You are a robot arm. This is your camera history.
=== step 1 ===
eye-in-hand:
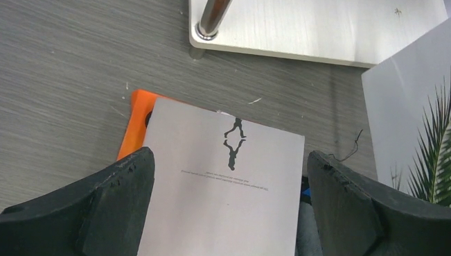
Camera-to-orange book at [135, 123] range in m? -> Approximately 0.367 m
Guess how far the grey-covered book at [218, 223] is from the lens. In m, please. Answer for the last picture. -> Approximately 0.294 m
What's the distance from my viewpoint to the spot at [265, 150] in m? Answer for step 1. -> Approximately 0.328 m
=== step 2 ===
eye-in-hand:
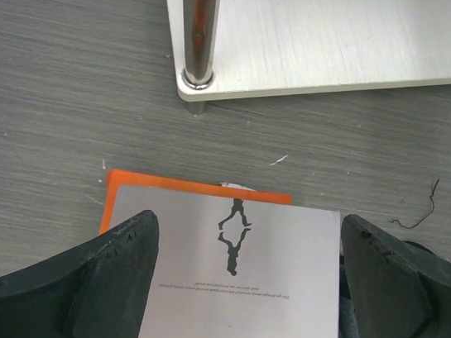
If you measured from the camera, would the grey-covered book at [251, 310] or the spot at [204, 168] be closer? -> The grey-covered book at [251, 310]
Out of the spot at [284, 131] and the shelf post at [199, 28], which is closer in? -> The shelf post at [199, 28]
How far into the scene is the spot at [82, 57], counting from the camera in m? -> Approximately 0.410 m
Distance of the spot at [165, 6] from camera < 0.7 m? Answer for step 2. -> Yes
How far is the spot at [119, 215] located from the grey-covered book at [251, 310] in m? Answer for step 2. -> Approximately 0.117 m
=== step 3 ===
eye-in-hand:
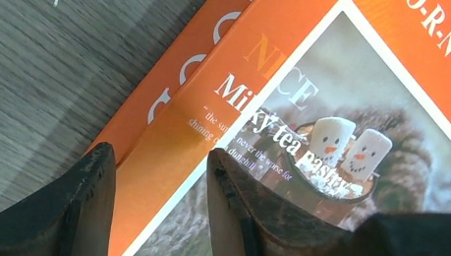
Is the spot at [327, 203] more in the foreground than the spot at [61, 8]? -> No
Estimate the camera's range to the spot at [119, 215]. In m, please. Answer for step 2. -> Approximately 0.264 m
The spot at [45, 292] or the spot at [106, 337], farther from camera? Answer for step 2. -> The spot at [106, 337]
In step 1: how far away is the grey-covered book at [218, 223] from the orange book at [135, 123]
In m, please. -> Approximately 0.160 m
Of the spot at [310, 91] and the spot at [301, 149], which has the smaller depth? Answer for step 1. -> The spot at [301, 149]
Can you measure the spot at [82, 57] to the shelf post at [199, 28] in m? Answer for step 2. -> Approximately 0.198 m
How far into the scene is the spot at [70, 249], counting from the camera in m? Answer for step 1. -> Approximately 0.076 m
